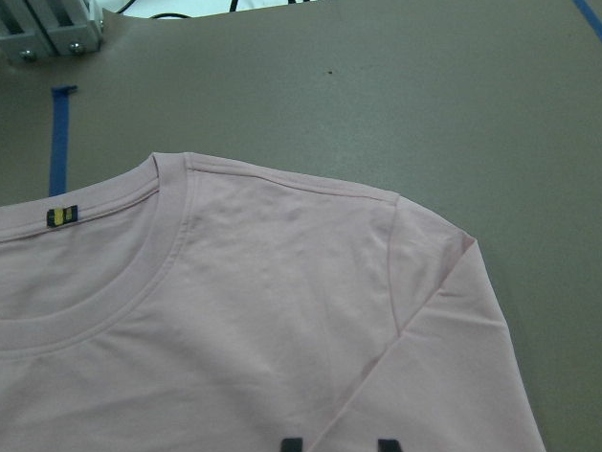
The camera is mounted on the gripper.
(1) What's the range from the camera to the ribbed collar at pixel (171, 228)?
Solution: Approximately 26.0 centimeters.
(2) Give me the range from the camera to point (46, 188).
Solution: Its depth is about 27.1 centimeters.
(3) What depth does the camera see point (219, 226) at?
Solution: The camera is 26.1 centimeters from point (219, 226).
